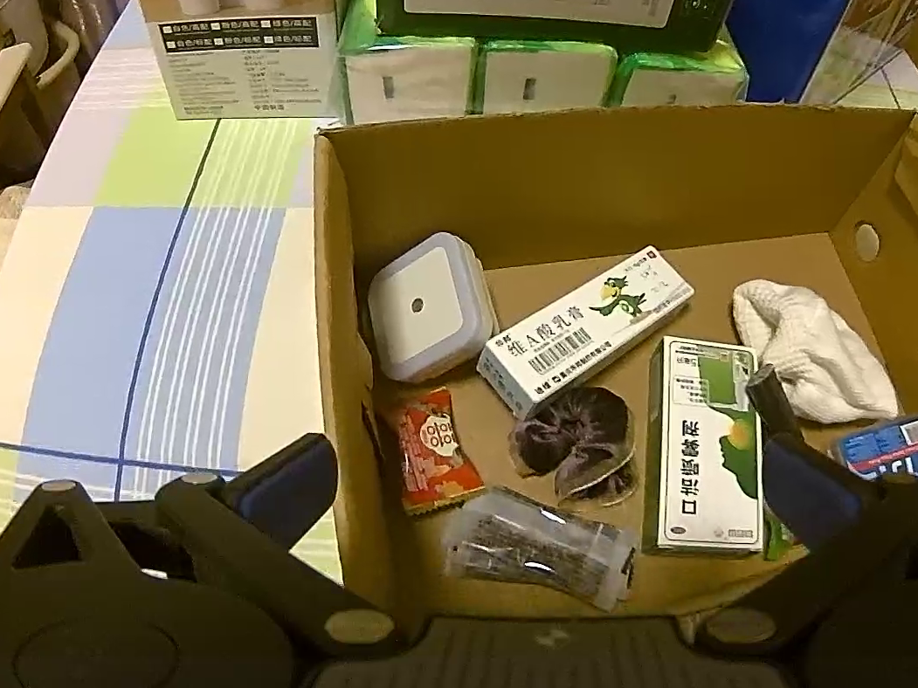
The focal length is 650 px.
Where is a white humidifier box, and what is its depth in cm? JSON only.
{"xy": [430, 305], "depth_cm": 32.2}
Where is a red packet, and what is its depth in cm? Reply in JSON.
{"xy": [439, 478], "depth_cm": 30.5}
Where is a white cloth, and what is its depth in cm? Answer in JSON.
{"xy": [832, 380], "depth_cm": 33.9}
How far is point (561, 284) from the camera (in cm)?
39.0
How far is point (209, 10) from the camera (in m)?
0.340
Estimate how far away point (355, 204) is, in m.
0.302
